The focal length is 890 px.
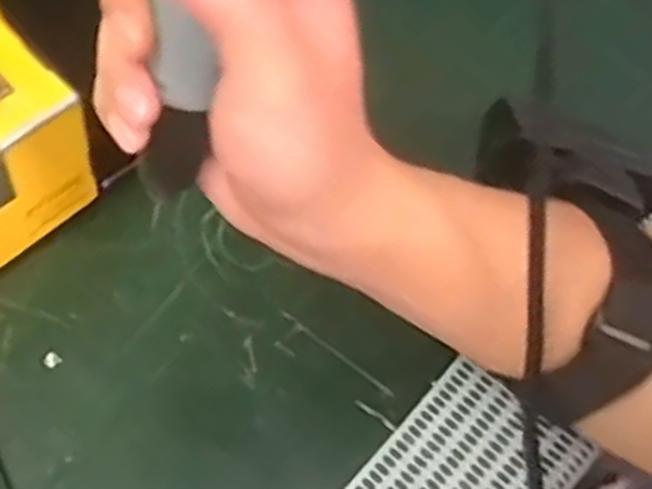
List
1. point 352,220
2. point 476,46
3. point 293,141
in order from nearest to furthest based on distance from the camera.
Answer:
1. point 293,141
2. point 352,220
3. point 476,46

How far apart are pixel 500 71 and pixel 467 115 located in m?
0.053

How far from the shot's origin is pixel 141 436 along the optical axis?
1.177 ft

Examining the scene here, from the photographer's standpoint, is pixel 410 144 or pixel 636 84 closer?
pixel 636 84

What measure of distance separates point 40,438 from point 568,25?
1.727ft

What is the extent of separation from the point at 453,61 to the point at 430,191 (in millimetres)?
512

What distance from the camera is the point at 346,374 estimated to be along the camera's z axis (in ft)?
1.241

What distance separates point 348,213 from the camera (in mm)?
273

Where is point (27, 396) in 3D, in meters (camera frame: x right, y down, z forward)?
(-0.123, 0.063, 0.360)

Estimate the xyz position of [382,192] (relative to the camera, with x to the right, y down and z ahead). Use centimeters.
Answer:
(1.6, -1.6, 27.7)

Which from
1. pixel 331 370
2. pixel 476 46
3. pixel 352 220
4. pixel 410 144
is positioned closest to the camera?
pixel 352 220

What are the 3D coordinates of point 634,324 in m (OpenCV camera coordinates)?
(0.099, 0.025, 0.317)

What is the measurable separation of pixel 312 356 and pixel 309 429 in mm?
31

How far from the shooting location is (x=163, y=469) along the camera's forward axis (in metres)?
0.352

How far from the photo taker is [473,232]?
0.986ft

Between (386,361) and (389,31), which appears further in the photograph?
(389,31)

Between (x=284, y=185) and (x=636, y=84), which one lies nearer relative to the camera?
(x=284, y=185)

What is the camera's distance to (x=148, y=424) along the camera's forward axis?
1.185ft

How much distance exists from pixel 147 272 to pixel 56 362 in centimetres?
5.7

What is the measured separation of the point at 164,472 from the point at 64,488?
0.039 meters

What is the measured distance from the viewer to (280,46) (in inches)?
9.19

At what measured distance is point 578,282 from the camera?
0.319m

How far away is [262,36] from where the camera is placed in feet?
0.750
